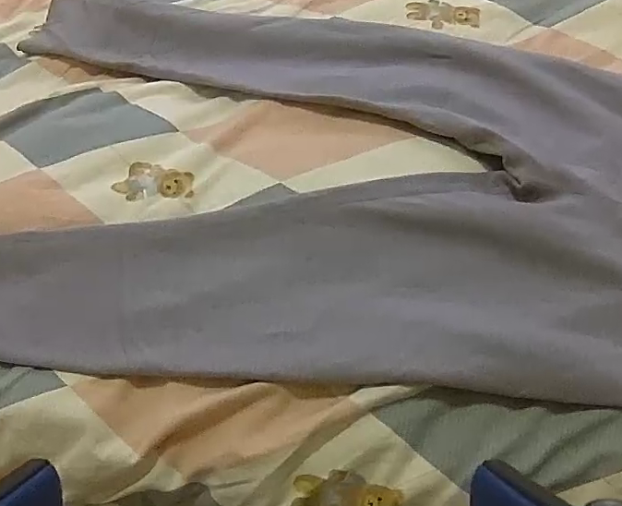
As for the point at (355,108) and the point at (235,283), the farther away is the point at (355,108).
The point at (269,295) appears at a camera distance of 52.4 cm.
The camera sees the point at (454,451) at a depth of 44.9 cm.
